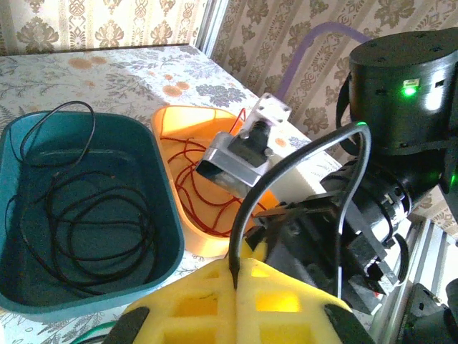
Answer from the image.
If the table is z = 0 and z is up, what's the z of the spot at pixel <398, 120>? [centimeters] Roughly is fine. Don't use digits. Twenty-seven centimetres.
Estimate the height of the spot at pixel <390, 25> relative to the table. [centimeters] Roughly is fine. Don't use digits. Twenty-six centimetres.
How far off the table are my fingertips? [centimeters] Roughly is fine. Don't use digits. Twenty-three centimetres.
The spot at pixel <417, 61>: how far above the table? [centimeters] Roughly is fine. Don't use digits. Thirty centimetres.
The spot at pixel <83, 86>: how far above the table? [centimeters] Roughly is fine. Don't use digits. Zero centimetres.
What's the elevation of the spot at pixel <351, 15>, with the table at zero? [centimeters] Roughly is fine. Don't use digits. Twenty-four centimetres.
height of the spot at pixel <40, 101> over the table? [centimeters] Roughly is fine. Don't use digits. Zero centimetres.
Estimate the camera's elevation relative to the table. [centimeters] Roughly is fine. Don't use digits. Thirty-two centimetres.
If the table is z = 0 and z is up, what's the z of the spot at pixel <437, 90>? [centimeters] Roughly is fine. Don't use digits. Twenty-nine centimetres.
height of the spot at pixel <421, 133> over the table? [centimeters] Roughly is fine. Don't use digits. Twenty-six centimetres.
